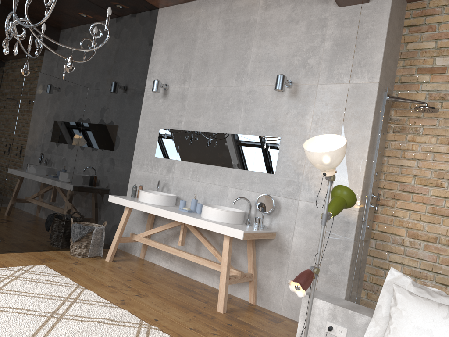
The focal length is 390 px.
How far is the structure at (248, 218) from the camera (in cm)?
394.6
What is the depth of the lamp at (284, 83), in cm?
386.2
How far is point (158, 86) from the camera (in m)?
4.965
